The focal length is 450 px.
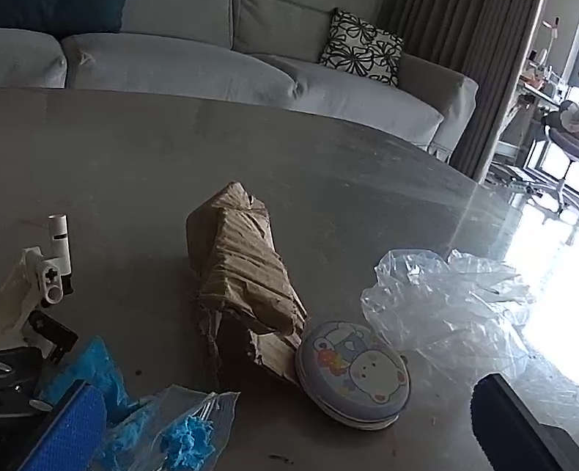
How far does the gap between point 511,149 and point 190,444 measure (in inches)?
152.09

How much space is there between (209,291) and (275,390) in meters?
0.061

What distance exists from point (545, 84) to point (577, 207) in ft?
3.239

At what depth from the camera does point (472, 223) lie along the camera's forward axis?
500 millimetres

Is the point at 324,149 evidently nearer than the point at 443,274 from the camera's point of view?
No

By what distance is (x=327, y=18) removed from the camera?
204.0 cm

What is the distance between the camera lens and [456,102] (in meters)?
1.865

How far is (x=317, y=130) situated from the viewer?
0.697 metres

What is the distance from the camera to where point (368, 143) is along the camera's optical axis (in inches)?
28.04

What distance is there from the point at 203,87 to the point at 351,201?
1.010 m

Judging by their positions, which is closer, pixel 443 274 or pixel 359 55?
pixel 443 274

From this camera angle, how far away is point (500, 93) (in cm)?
194.8

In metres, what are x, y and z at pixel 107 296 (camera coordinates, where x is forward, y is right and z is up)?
(0.220, -0.095, -0.031)

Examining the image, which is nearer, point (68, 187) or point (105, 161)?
point (68, 187)

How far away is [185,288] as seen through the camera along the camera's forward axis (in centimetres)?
24.6

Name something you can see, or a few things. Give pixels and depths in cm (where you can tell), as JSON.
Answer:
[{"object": "crumpled brown paper bag", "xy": [242, 275], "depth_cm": 18.1}, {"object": "blue scrap", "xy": [90, 372]}, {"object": "cartoon lid", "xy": [355, 372], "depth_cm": 19.5}, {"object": "grey sofa", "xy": [155, 48], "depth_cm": 129.4}]

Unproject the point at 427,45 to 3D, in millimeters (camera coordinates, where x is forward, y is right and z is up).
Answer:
(2247, 752, 1046)

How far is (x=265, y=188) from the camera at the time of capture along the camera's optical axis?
1.355 feet
